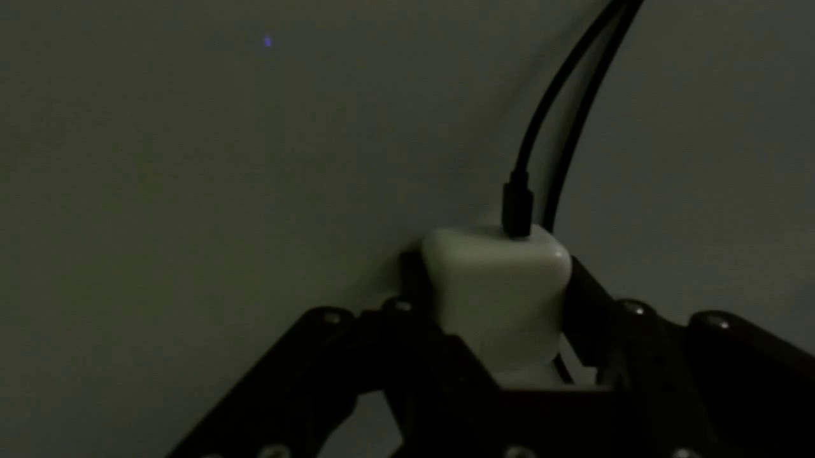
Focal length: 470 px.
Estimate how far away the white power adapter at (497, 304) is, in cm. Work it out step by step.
True size ≈ 3.9 cm
Edges: (435, 307), (561, 302)
Size in the image = √((561 - 435)² + (307 - 302)²) = 126 px
Depth = focal length · true size / size in the image = 470 · 3.9 / 126 = 14.5 cm
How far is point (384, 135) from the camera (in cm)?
15.0
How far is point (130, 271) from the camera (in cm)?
15.5
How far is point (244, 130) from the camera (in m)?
0.143
